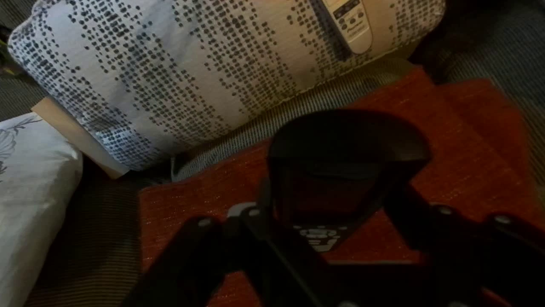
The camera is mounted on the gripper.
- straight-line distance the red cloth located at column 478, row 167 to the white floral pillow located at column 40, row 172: 59.5 centimetres
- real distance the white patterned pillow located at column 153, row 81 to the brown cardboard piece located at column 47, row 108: 22.1 centimetres
